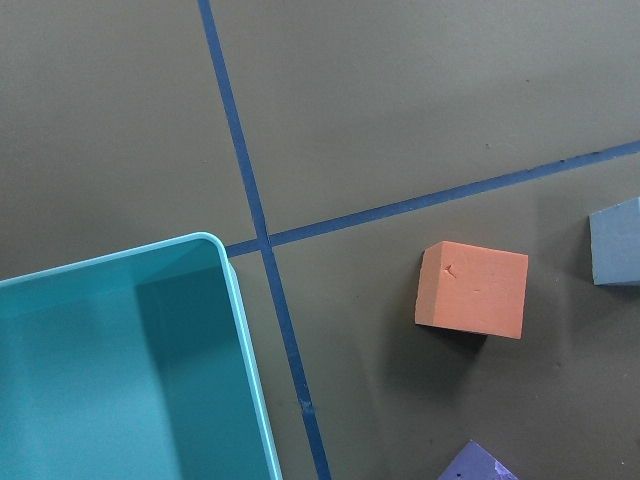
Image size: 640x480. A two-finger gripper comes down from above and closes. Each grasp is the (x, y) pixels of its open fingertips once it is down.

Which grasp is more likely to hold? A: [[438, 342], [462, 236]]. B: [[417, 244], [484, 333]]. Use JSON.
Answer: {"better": "A", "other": "finger_hits_object"}

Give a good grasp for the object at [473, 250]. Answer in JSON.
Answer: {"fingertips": [[457, 350], [465, 233]]}

